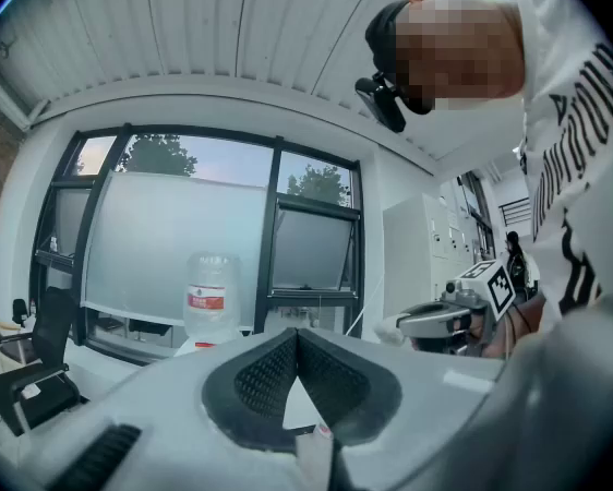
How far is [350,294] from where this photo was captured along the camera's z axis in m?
1.48

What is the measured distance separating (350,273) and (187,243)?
4.928ft

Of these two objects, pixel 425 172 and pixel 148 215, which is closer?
pixel 148 215

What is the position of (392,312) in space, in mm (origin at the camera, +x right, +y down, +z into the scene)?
(660, 509, 1140)

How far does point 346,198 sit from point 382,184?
0.42 meters

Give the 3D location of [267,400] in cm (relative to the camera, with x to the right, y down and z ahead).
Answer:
(-1.8, 7.8, 6.2)

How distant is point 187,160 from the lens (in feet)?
3.99

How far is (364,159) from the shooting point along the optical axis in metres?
1.70

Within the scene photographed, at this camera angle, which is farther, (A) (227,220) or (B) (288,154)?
(B) (288,154)

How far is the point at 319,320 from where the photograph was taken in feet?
5.49

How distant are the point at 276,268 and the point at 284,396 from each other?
1.35 m

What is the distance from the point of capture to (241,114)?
1194mm

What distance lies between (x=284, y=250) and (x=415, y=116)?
196.6 centimetres

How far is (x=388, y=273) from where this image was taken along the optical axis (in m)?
1.25

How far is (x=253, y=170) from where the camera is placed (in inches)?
55.67

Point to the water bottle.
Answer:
(212, 288)

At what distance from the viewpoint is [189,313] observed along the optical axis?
0.62 meters

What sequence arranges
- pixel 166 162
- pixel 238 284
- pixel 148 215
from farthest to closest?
pixel 166 162 → pixel 148 215 → pixel 238 284
